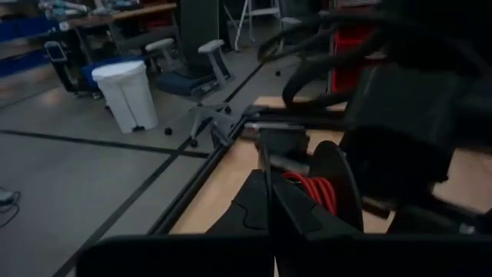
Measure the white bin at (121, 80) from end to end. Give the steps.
Real span ~ 64.6 cm
Opposite edges: (117, 63), (132, 131)
Span in the image = sqrt((132 - 117)**2 + (131 - 63)**2) = 70 px
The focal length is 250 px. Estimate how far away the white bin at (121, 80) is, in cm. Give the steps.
Distance from the camera = focal length * real span / span in the image = 250 * 64.6 / 70 = 230.7 cm
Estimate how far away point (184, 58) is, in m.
2.10
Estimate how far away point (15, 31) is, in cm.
401.5
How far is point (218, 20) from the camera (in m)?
1.87
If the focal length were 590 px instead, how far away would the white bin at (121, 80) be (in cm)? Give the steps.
Distance from the camera = focal length * real span / span in the image = 590 * 64.6 / 70 = 544.5 cm
